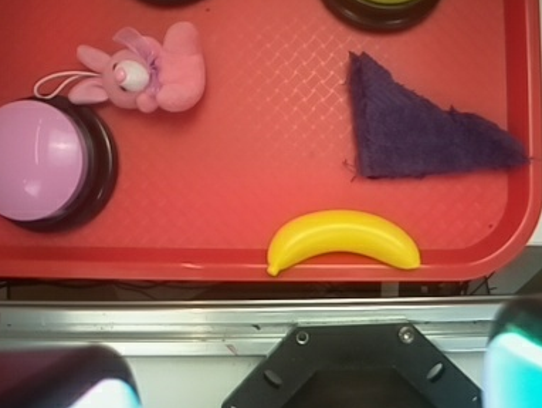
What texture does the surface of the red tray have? The tray has a raised crisscross, woven-looking texture.
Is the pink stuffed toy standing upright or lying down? Lying down
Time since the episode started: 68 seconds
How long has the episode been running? 68 seconds
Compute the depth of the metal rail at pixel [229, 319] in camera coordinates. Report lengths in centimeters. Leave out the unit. 27.9
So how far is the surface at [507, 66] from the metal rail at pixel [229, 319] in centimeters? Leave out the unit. 23.2
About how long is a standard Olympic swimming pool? 50 metres
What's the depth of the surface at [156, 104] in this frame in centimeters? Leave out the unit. 27.4
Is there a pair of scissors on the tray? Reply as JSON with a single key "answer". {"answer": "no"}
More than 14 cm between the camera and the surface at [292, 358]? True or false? true
